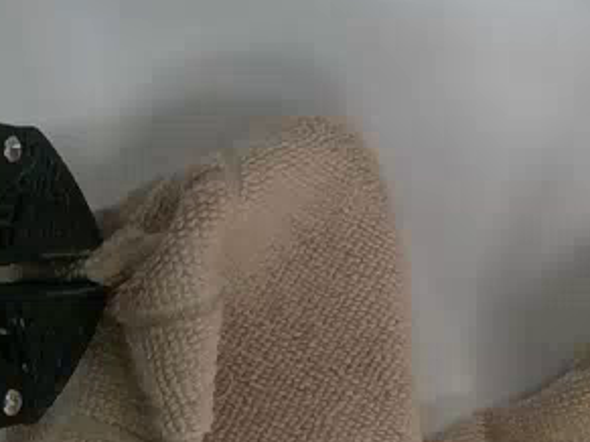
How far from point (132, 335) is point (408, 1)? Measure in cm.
About 13.6cm
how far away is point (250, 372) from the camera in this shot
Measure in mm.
About 203mm
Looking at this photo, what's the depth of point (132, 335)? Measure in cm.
About 17.8cm
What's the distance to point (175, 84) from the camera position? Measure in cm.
About 22.3cm
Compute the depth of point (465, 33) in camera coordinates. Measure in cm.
About 25.2cm
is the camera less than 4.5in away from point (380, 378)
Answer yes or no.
No
